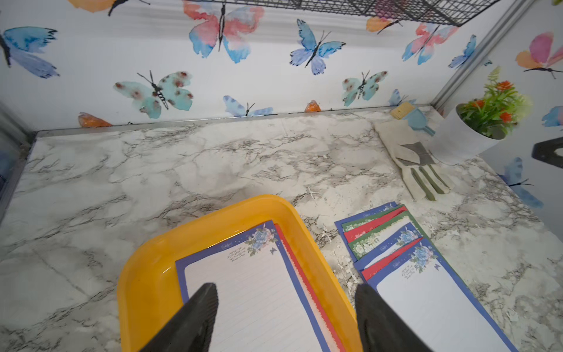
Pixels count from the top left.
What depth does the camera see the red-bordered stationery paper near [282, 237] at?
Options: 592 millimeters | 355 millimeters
355 millimeters

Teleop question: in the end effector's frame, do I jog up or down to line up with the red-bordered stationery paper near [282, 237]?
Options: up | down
down

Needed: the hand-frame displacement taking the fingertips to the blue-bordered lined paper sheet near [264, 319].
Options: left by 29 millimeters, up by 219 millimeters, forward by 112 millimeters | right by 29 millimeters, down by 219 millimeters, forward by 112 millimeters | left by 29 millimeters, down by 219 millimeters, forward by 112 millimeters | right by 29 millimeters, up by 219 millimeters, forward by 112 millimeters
left by 29 millimeters, down by 219 millimeters, forward by 112 millimeters

